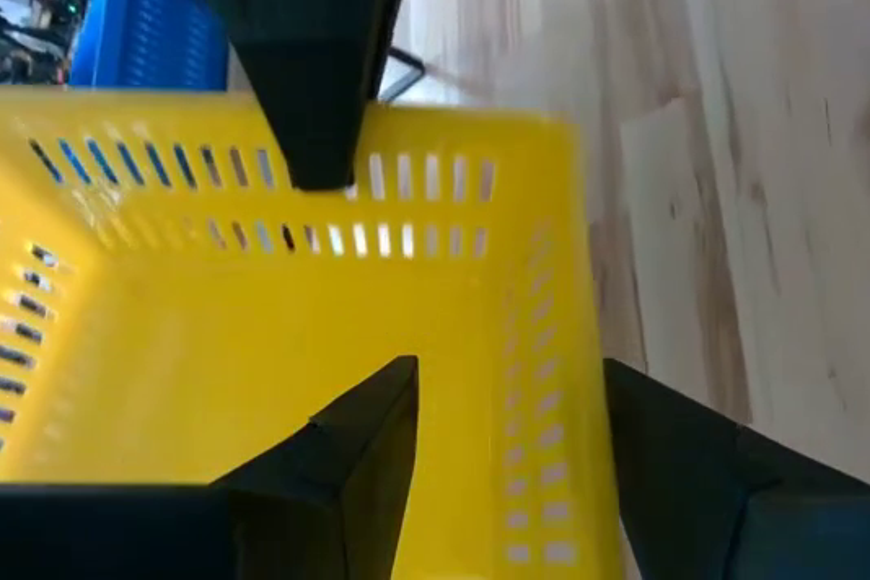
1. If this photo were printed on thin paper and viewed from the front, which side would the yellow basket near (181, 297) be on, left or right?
left
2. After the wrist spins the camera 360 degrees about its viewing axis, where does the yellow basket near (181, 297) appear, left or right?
left
